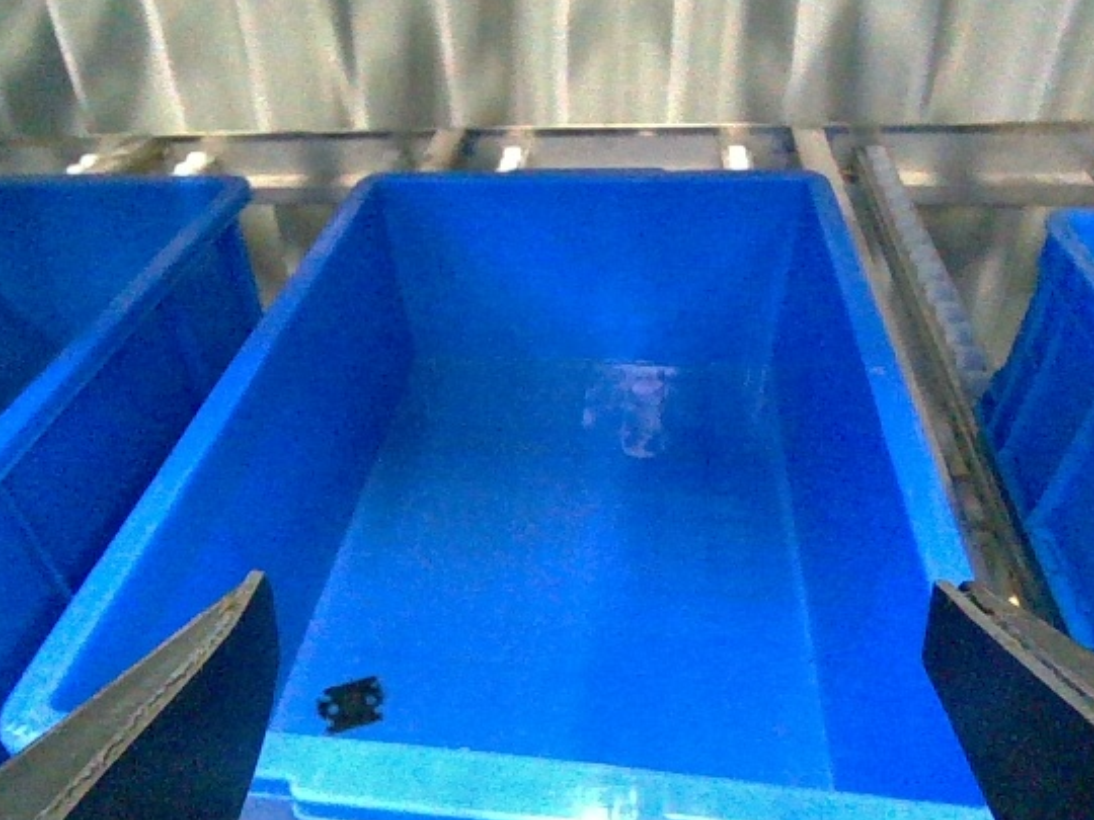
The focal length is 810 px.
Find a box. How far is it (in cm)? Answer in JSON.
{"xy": [655, 794], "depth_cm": 24.4}
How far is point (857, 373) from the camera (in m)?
0.454
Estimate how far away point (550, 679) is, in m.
0.476
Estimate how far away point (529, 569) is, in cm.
54.7
